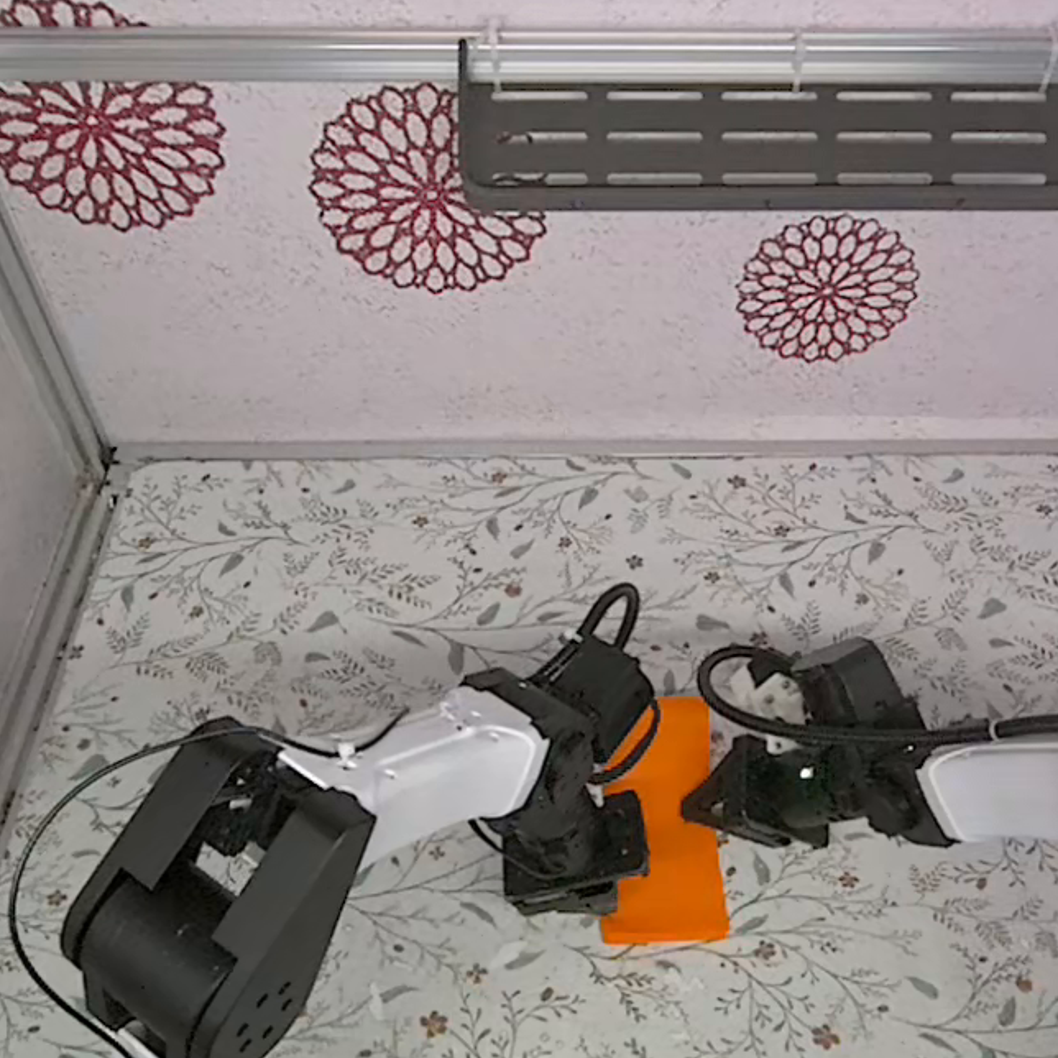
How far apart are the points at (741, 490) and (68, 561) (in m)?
0.672
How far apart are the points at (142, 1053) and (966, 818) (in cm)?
45.8
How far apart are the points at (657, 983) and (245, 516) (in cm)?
60.8
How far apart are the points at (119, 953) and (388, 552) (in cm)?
67.8
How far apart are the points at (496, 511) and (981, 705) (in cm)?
48.7
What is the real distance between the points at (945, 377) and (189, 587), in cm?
76.4
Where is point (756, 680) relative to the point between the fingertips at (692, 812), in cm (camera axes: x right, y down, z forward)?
4.8, -10.8, -2.9
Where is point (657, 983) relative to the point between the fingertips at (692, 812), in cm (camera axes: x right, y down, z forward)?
-3.0, 10.7, -8.9
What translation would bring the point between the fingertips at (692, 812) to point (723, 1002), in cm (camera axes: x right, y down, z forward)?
1.7, 11.8, -9.8
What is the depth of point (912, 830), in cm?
77.4
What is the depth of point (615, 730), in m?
0.811
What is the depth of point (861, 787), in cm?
79.7
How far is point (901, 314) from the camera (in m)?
1.176
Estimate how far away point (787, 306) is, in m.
1.172
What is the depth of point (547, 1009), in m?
0.881
